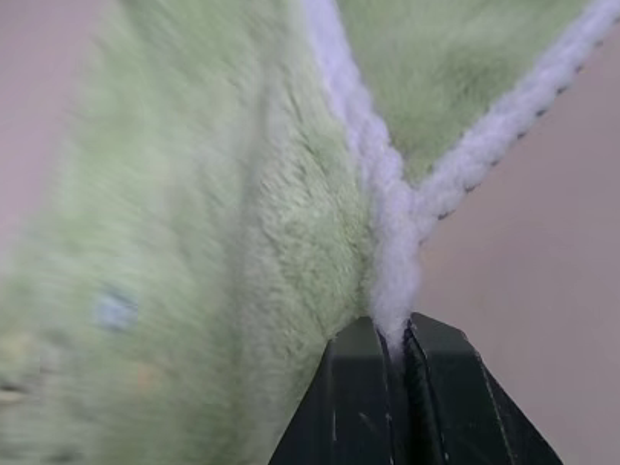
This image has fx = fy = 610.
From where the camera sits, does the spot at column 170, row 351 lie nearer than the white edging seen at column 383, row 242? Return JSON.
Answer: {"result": false}
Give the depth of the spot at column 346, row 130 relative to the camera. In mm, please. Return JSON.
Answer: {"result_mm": 125}
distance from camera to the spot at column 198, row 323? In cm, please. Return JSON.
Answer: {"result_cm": 12.7}
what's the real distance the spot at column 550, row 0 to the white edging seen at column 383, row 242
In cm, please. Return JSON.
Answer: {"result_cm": 8.2}
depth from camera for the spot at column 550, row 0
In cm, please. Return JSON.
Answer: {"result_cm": 14.8}
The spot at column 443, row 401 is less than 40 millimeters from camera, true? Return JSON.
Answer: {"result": false}
